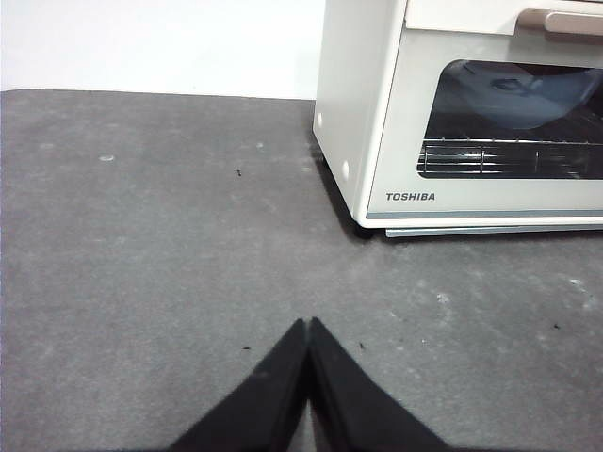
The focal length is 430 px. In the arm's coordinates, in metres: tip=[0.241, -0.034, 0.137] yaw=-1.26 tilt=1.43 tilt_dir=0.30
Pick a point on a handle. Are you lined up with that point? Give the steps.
Handle: at (549, 21)
Where the gripper would land if lowered straight down: below the picture
Error right in the picture ≈ 0.137 m
Error up in the picture ≈ 0.184 m
Picture right, in the arm's axes = (cos(yaw), sin(yaw)) = (cos(-1.26), sin(-1.26)) = (0.306, -0.952)
Picture up, in the arm's axes = (-sin(yaw), cos(yaw)) = (0.952, 0.306)
Move = error right × picture right + error up × picture up = 0.137 × (0.306, -0.952) + 0.184 × (0.952, 0.306) = (0.217, -0.074) m
Target = tip + move = (0.241, -0.034) + (0.217, -0.074) = (0.458, -0.108) m
Distance to move = √(0.217² + (-0.074)²) = 0.229 m
Lined up (within 0.02 m)? 0.229 ≥ 0.02, so no
